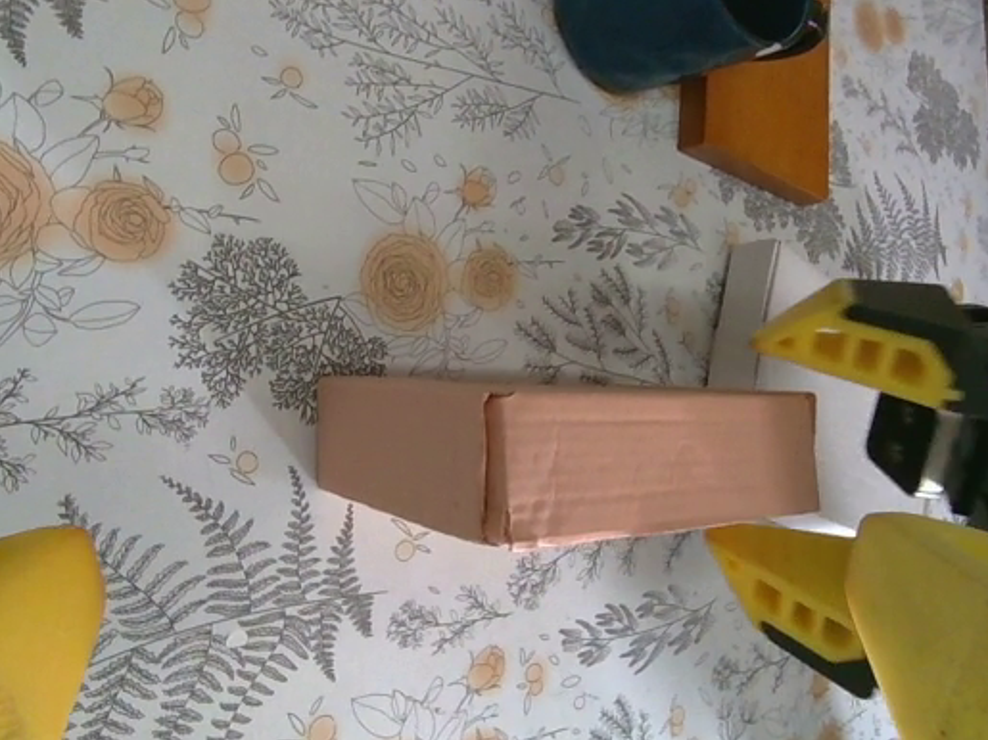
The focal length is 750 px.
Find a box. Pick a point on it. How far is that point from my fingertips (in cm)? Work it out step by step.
Where the fingertips would meet: pixel (473, 558), depth ~ 9.4 cm
Box: pixel (518, 466), depth ~ 19.0 cm
Forward = object depth - fingertip depth = 19.0 - 9.4 = 9.6 cm
Right of the fingertips ~ 1.3 cm
Down from the fingertips ~ 1.2 cm
Total distance = sqrt(forward**2 + right**2 + down**2) = sqrt(9.6**2 + 1.3**2 + 1.2**2) = 9.8 cm
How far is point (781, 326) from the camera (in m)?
0.25
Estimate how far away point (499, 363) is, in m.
0.32
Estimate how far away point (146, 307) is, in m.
0.24
